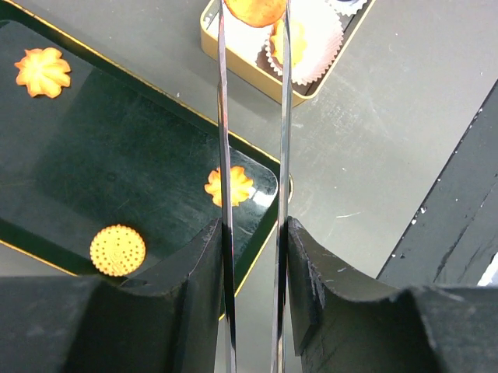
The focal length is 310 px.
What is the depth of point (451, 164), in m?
0.341
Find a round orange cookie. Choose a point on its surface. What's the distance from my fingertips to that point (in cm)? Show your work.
Where the fingertips would meet: at (254, 226), depth: about 14.9 cm
Round orange cookie: at (117, 248), depth: about 27.8 cm
Forward = object depth - fingertip depth = 27.8 - 14.9 = 12.9 cm
Right of the fingertips: about -12.6 cm
Down from the fingertips: about 3.7 cm
Distance = sqrt(forward^2 + right^2 + down^2) = sqrt(12.9^2 + (-12.6)^2 + 3.7^2) = 18.4 cm
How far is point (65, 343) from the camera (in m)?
0.033
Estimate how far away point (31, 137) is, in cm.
27.0
